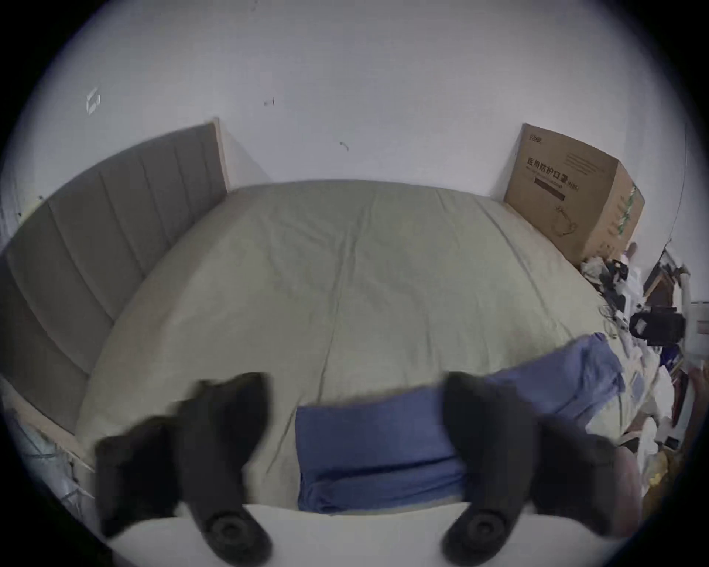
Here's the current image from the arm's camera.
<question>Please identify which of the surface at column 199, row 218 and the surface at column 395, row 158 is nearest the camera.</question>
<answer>The surface at column 199, row 218</answer>
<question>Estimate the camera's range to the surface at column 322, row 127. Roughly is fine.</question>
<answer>739 mm</answer>
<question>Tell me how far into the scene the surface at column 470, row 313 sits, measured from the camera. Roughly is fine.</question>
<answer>352 mm</answer>
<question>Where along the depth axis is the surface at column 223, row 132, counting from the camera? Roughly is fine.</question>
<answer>681 mm</answer>
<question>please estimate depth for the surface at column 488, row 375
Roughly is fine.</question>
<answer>262 mm</answer>
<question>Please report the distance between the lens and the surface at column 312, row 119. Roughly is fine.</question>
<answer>707 mm</answer>
